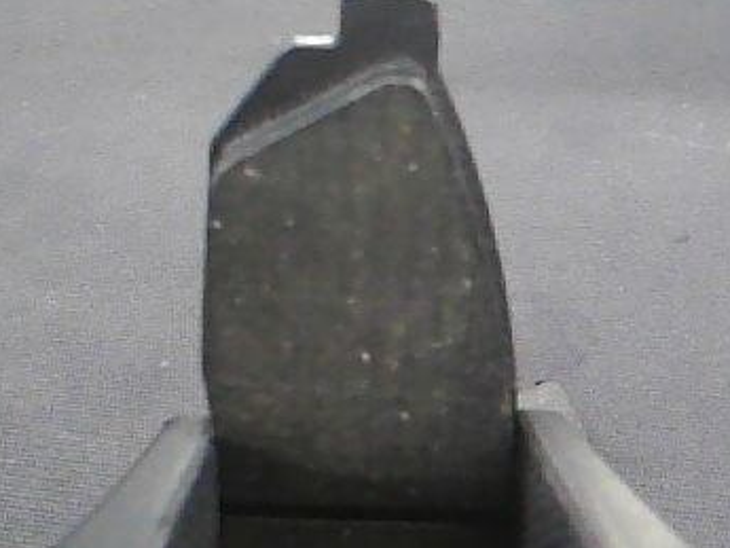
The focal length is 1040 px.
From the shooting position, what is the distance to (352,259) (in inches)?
4.42

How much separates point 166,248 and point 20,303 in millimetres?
76

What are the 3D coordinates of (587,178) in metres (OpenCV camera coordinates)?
(0.119, -0.051, 0.557)

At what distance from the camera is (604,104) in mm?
611

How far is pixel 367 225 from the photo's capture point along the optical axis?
0.366 ft

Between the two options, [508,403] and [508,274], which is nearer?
[508,403]

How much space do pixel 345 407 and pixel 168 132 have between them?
1.731ft

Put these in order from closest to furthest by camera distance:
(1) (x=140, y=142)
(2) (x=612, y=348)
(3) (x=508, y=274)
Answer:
(2) (x=612, y=348), (3) (x=508, y=274), (1) (x=140, y=142)

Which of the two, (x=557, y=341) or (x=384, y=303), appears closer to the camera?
(x=384, y=303)

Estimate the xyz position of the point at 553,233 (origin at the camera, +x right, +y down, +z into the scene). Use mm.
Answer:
(95, -20, 524)

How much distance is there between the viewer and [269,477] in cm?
11.7

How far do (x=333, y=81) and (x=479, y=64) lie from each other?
0.563 metres

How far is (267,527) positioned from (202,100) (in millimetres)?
554

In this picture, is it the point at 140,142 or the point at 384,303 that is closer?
the point at 384,303

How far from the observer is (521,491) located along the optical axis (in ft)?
0.379

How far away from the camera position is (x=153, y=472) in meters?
0.107

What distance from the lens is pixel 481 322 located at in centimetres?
11.5

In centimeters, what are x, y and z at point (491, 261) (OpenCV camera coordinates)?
(1.4, -0.1, 11.5)

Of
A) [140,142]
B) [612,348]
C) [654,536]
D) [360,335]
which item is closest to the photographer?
[654,536]

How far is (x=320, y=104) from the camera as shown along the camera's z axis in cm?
11.0

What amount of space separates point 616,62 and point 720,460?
1.013ft

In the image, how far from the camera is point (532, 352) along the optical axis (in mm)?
463
